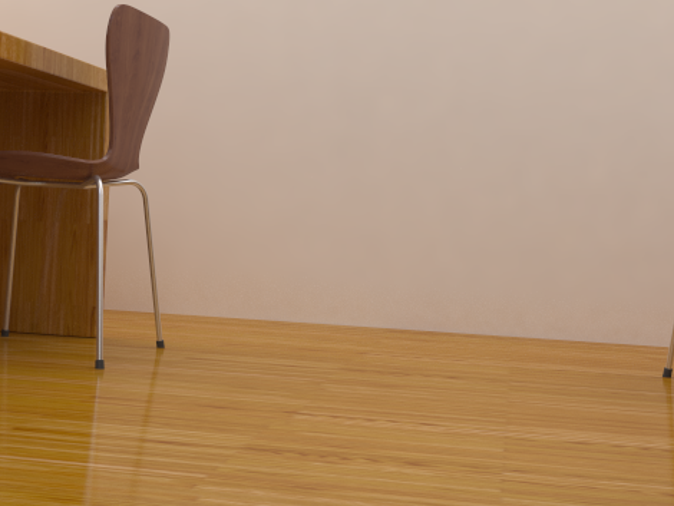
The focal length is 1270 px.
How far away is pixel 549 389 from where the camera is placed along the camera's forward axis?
7.94ft

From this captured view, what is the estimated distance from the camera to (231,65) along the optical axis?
11.7 ft

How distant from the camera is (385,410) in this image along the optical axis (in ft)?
6.68

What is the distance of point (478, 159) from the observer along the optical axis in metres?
3.48

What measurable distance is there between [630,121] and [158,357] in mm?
1531

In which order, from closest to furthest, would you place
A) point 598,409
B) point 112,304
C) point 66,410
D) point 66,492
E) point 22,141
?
point 66,492 → point 66,410 → point 598,409 → point 22,141 → point 112,304

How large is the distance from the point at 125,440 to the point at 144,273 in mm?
1999

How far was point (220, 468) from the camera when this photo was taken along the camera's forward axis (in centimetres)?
151

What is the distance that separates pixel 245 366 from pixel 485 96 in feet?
4.27

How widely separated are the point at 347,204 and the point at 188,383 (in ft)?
4.59

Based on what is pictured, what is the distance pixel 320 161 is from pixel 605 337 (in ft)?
2.95

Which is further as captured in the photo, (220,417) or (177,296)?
(177,296)

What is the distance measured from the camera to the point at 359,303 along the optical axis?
3.53 m

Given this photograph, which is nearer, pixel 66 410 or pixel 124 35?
pixel 66 410

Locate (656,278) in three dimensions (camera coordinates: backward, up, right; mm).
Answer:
(-3422, -66, 835)

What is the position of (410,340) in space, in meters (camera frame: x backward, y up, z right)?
(-3.21, -0.22, 0.18)

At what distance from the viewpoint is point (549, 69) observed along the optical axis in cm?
345

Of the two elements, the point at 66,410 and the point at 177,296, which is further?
the point at 177,296

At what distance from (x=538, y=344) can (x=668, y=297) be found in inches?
15.7

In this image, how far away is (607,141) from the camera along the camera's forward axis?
343 centimetres

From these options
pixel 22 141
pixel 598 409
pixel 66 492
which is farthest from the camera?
pixel 22 141

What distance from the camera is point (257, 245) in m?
3.57

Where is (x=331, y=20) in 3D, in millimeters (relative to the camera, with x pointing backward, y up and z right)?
(-3525, 647, -14)
